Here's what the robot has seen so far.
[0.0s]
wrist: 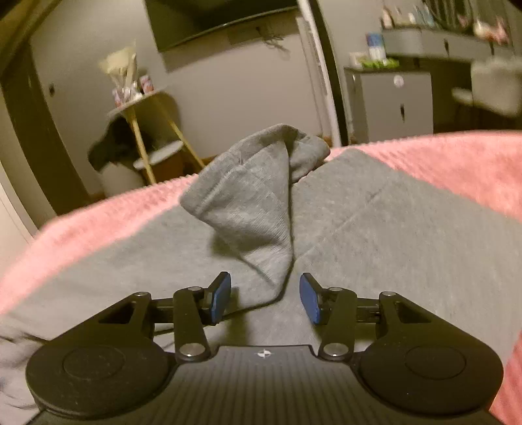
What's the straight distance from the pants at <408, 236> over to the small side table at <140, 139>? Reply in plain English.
Estimated: 1.631 m.
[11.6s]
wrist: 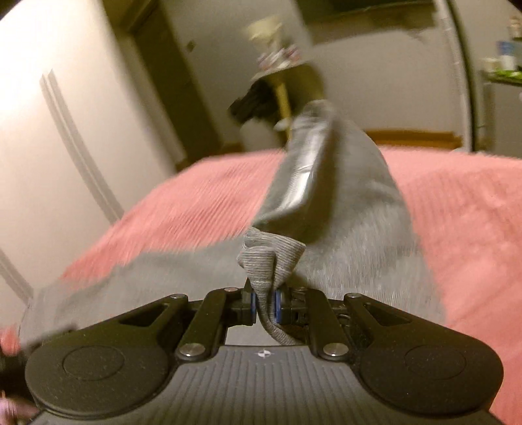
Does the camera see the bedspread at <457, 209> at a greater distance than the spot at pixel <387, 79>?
No.
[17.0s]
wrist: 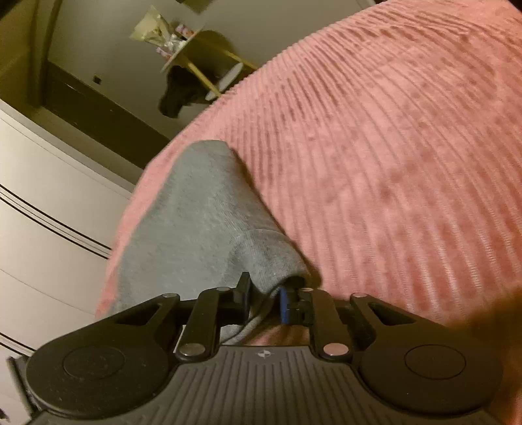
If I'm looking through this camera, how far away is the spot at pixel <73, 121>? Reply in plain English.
I'd estimate 2.122 m.
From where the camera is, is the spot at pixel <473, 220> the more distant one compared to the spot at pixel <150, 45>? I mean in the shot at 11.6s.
No.
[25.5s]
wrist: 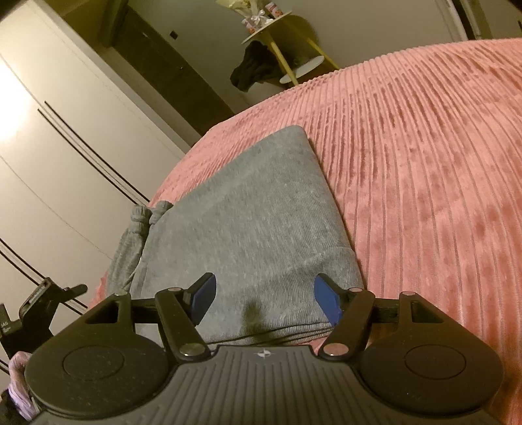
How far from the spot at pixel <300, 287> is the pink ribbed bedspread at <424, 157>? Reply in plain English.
~0.138 m
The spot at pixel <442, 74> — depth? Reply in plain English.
0.186 m.
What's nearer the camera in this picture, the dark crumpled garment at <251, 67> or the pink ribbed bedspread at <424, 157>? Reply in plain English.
The nearer one is the pink ribbed bedspread.
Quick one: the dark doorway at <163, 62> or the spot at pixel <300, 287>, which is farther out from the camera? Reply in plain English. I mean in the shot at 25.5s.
The farther one is the dark doorway at <163, 62>.
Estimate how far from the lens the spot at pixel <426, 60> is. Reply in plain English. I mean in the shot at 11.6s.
Depth: 1.078 m.
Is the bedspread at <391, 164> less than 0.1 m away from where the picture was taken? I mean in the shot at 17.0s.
No.
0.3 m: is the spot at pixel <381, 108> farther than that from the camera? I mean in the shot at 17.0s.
No.
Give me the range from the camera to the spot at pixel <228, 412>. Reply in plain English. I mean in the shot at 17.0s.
It's 0.036 m away.
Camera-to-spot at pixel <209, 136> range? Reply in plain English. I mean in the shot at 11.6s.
I'd say 2.819 m.
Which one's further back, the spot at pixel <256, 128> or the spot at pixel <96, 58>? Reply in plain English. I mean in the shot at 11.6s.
Farther: the spot at pixel <256, 128>
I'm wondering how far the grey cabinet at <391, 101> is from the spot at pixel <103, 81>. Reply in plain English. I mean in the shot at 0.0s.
About 2.165 m, straight-line.
